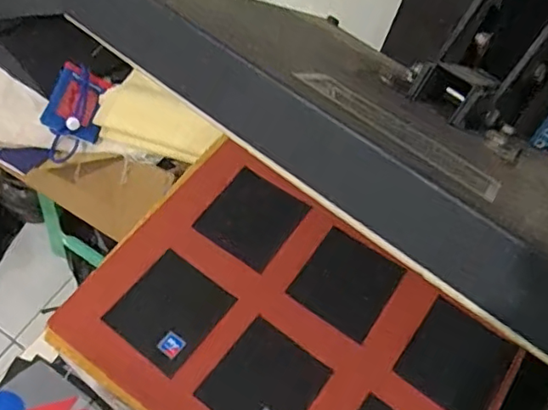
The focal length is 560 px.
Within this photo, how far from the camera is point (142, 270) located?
21.79 inches

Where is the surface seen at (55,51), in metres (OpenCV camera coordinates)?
(-0.349, -0.246, 0.896)

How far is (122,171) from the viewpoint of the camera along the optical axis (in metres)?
0.79

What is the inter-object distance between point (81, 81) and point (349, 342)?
0.52 metres

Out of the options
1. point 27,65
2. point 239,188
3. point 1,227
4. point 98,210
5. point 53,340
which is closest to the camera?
point 53,340

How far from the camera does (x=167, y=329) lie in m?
0.53

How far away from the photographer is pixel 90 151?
30.06 inches

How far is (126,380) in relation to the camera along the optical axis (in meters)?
0.50

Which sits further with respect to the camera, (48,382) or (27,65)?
(27,65)

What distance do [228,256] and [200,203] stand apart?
0.218 feet

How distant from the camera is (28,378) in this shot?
62.0cm

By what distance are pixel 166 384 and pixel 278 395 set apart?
0.10 meters

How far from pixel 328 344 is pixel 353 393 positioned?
0.05m

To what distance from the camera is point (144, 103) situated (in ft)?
2.56

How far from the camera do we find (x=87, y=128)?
76.6cm

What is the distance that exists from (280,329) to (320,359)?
0.05 m

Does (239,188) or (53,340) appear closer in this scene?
(53,340)

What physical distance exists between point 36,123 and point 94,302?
34.8 centimetres

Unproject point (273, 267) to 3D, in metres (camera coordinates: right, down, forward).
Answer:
(-0.001, 0.064, 0.575)

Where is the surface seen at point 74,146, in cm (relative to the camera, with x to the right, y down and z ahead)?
(-27.3, -8.0, 76.4)

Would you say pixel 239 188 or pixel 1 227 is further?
pixel 1 227

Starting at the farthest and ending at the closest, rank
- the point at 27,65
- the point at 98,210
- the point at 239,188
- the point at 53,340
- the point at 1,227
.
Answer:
the point at 1,227, the point at 27,65, the point at 98,210, the point at 239,188, the point at 53,340

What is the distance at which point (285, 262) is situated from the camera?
57.8cm
